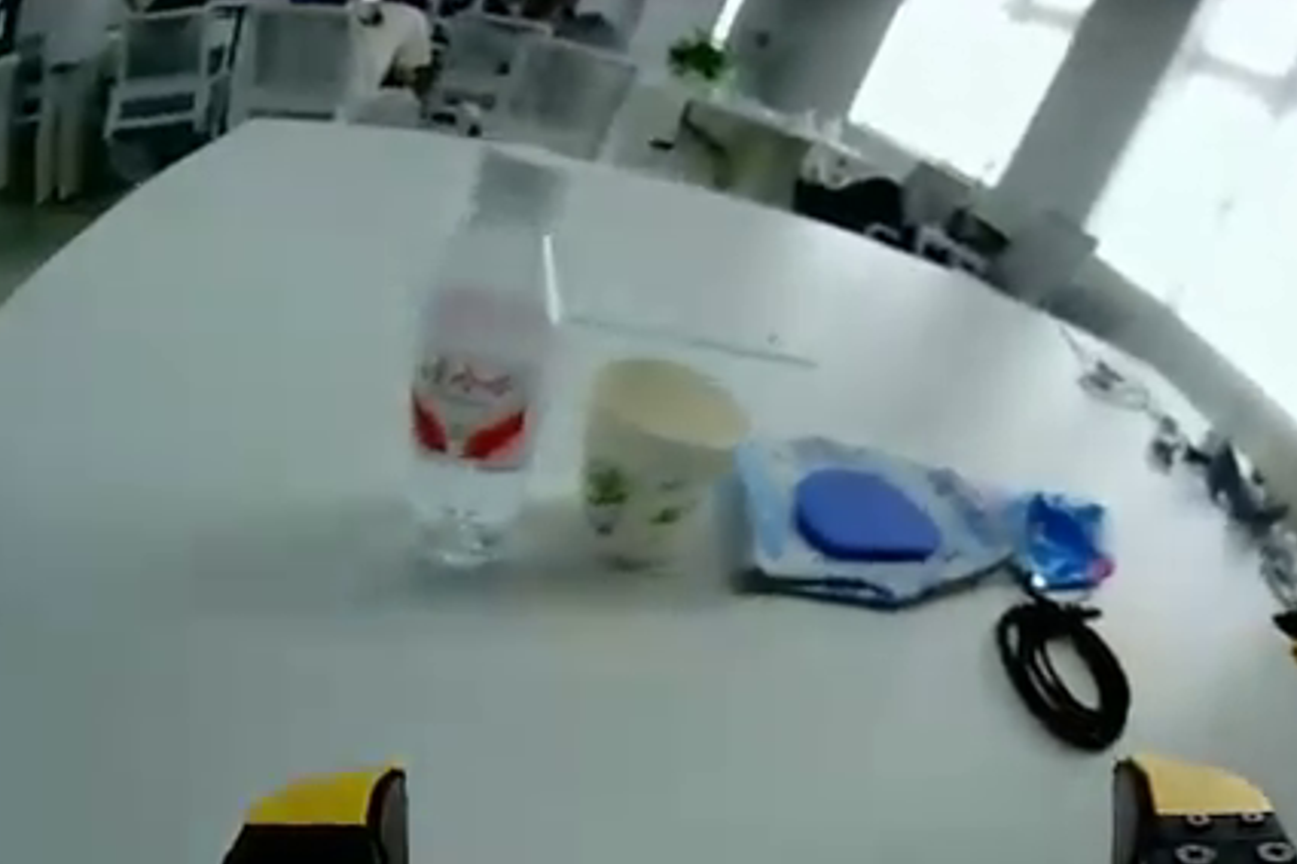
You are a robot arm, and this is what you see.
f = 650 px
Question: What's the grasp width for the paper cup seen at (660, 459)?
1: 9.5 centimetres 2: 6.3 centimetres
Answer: 2: 6.3 centimetres

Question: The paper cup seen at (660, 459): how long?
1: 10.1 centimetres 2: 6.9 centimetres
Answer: 1: 10.1 centimetres

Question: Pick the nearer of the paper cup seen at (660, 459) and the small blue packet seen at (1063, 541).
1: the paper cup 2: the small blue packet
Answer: 1: the paper cup

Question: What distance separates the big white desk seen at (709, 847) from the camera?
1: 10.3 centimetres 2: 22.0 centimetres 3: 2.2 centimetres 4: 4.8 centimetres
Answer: 2: 22.0 centimetres

